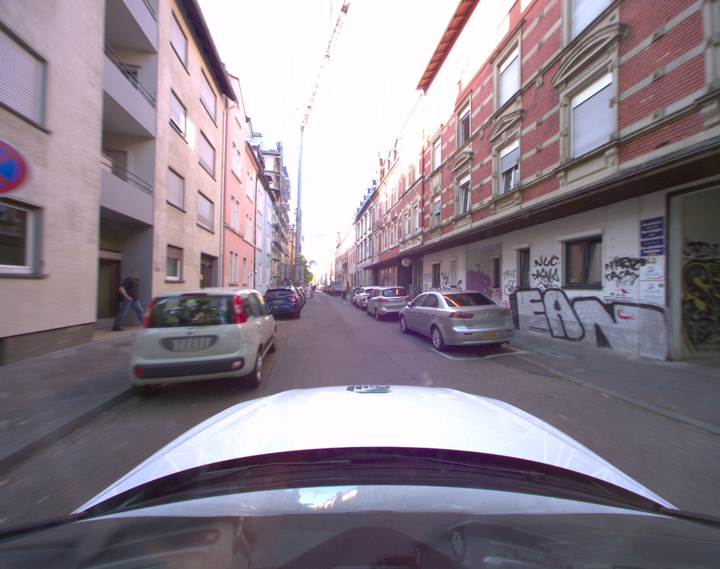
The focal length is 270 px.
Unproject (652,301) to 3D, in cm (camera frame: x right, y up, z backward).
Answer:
(599, -37, -560)

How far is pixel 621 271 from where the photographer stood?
6130 millimetres

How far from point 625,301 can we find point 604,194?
2.40 m

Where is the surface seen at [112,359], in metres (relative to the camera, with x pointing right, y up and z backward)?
(-4.83, -1.45, -5.15)

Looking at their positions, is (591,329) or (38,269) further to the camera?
(591,329)

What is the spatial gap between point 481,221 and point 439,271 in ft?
14.9

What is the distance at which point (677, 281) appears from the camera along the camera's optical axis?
18.1 ft

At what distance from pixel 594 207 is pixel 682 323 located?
3027 millimetres

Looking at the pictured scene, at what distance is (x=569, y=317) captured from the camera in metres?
7.42

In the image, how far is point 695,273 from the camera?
18.4 ft

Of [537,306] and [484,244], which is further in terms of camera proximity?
[484,244]

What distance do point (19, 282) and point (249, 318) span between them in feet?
14.3

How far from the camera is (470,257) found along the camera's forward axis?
494 inches

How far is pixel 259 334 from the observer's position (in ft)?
13.9

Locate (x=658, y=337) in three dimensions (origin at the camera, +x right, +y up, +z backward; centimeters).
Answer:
(598, -110, -548)

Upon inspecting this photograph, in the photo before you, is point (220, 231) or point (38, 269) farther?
point (220, 231)

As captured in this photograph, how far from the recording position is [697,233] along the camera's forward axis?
5621mm

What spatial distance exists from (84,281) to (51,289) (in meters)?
0.83

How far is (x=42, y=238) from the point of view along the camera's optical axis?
5142 mm

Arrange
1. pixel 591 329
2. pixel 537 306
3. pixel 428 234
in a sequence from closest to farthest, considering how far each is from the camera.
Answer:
pixel 591 329 → pixel 537 306 → pixel 428 234

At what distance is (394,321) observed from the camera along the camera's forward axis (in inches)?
493

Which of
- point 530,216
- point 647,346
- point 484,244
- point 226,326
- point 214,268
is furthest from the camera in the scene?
point 214,268

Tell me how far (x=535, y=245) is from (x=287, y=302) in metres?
10.00
